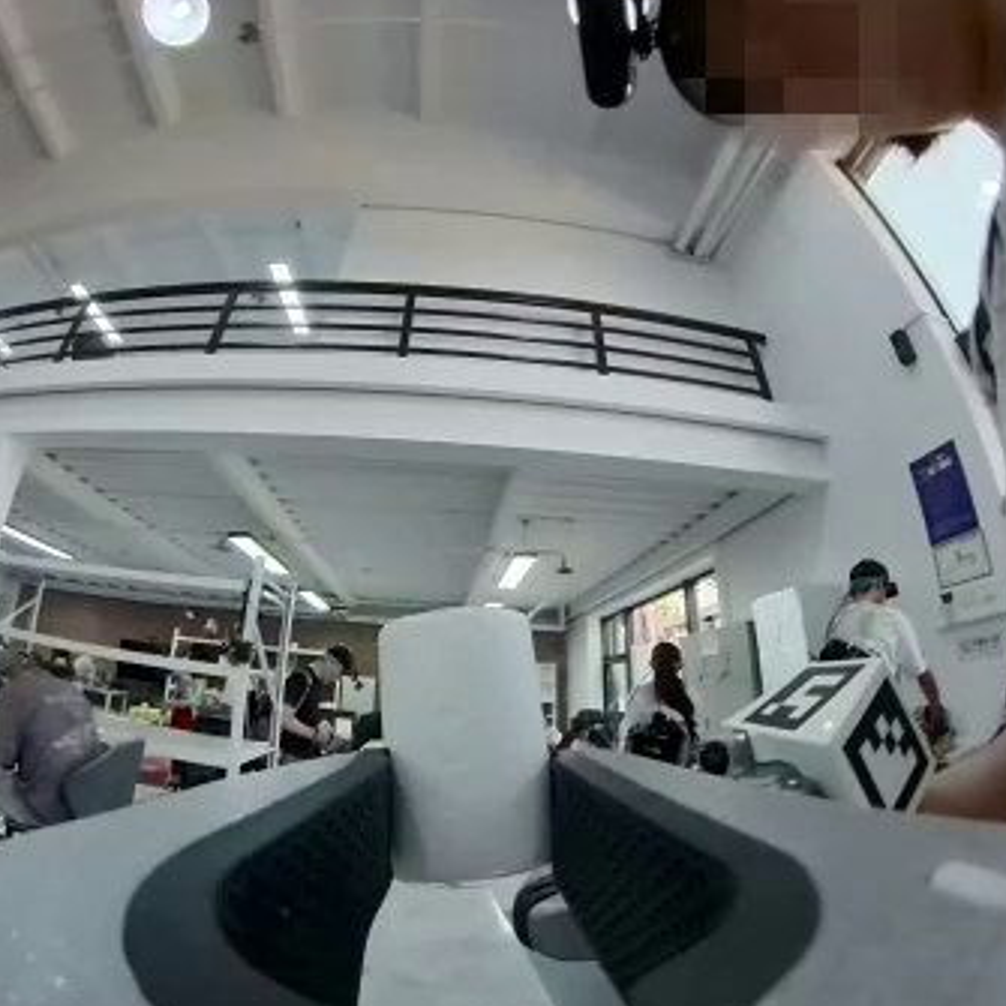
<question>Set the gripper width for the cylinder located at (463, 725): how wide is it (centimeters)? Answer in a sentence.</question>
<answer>Width-wise, the cylinder located at (463, 725) comes in at 3.9 cm.</answer>
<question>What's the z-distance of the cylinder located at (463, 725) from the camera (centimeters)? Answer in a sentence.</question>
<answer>The cylinder located at (463, 725) is at a depth of 10.7 cm.</answer>
